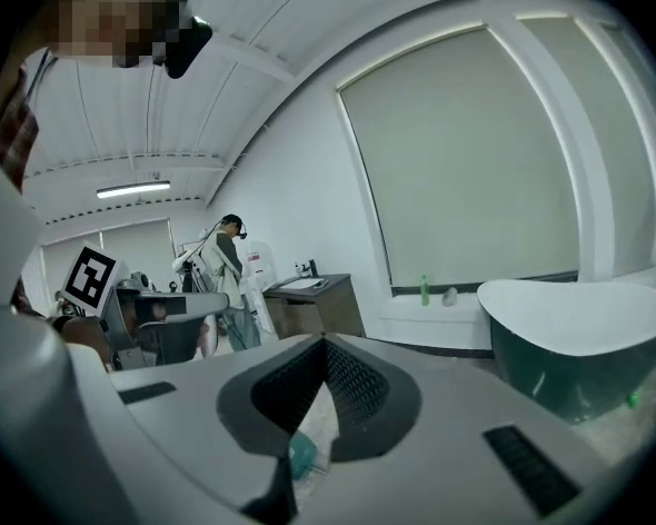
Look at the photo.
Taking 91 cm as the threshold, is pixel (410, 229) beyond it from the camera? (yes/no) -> Yes
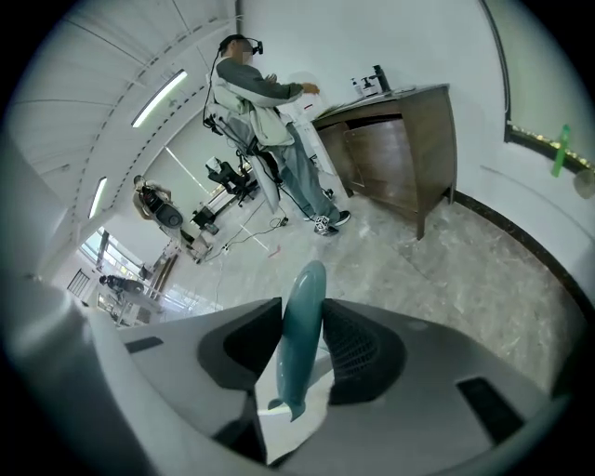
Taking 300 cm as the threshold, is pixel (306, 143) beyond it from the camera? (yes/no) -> No
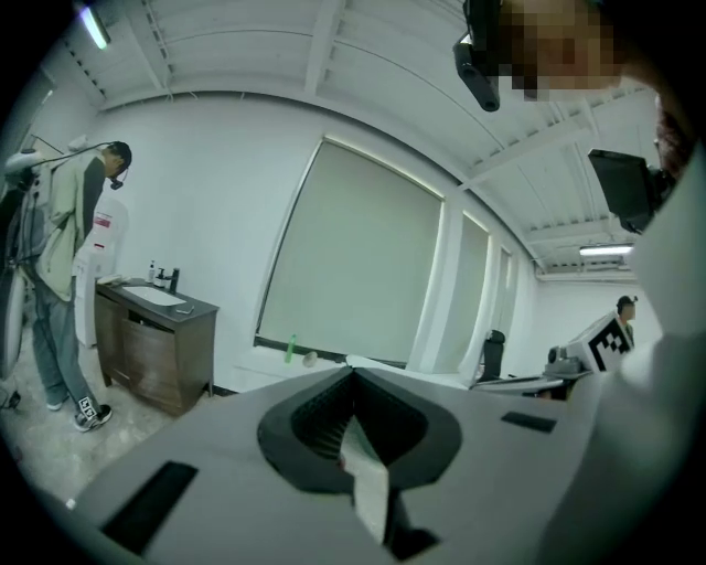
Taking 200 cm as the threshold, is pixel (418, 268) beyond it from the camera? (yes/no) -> No
